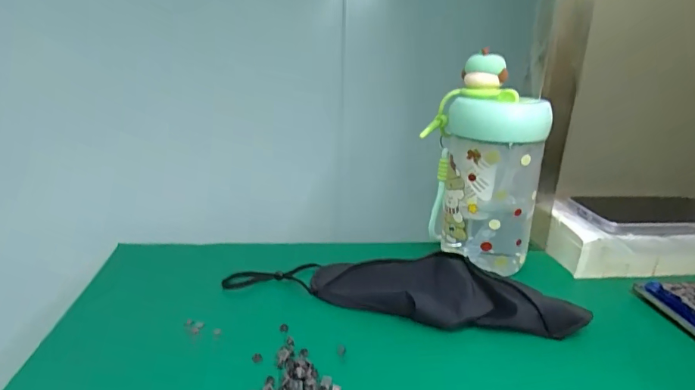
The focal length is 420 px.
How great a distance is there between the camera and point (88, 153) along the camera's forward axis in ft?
1.573

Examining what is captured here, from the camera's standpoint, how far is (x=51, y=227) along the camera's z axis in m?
0.554

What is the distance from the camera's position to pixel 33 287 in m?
0.594

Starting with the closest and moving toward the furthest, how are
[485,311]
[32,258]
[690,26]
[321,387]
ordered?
[321,387] < [485,311] < [690,26] < [32,258]

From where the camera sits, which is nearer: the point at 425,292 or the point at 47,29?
the point at 425,292

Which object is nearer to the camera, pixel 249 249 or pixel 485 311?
pixel 485 311

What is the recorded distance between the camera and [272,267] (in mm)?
396

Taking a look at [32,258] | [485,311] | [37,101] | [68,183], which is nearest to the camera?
[485,311]

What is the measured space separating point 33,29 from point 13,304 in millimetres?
411

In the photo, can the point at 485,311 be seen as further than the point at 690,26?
No

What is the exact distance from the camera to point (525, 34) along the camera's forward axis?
0.400 m

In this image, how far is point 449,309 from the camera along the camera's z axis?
0.327 meters

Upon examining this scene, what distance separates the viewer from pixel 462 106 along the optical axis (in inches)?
14.75

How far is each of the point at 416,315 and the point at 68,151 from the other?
429 millimetres

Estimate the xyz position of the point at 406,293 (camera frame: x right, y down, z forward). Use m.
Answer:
(0.046, 0.077, 0.330)

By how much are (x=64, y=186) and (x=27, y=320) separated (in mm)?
239

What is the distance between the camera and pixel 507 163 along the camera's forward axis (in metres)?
0.359

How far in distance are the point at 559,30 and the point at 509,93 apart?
0.079 meters

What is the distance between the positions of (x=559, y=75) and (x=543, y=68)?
0.017m

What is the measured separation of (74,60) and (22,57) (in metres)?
0.073

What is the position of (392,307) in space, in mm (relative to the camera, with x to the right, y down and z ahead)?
(36, 89, 335)

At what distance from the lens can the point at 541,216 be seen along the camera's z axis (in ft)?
1.478

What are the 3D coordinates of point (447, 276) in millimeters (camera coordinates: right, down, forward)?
(82, 67, 348)
